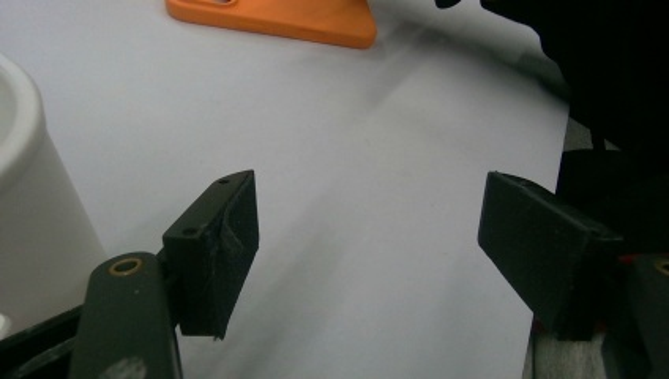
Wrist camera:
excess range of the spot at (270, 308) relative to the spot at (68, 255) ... 66 mm
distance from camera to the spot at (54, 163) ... 63 mm
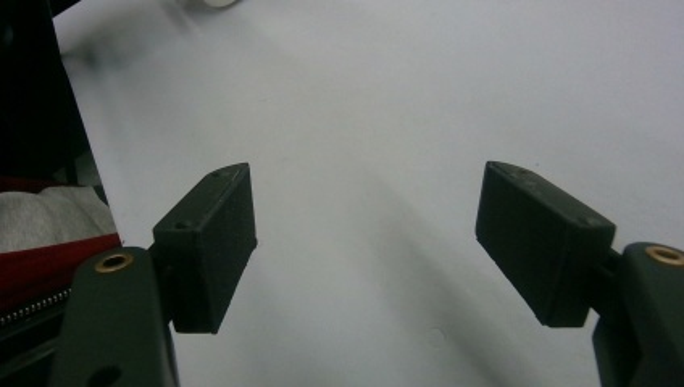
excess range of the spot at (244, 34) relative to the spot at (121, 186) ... 63 mm
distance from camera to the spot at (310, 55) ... 253 mm
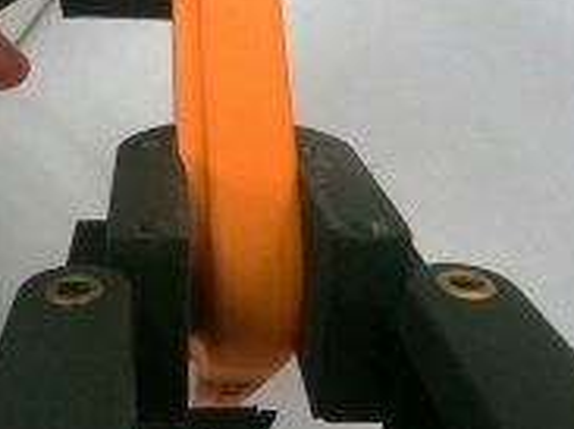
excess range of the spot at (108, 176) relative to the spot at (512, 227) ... 40 mm
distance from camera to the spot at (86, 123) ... 289 mm
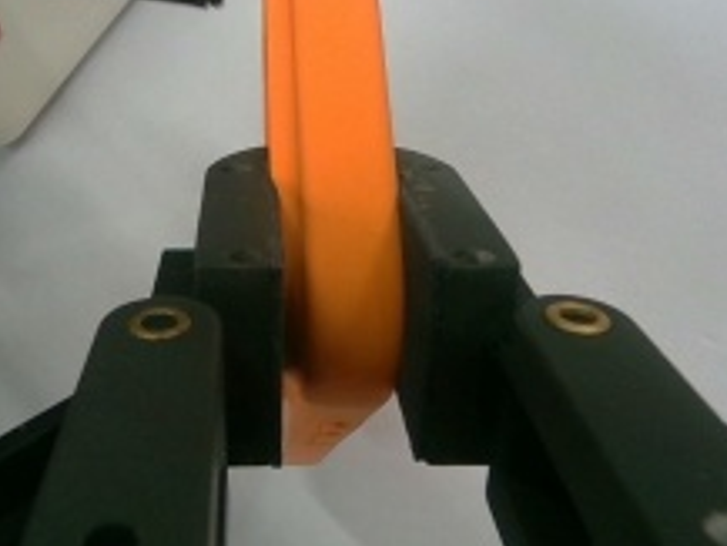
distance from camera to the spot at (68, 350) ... 275 mm
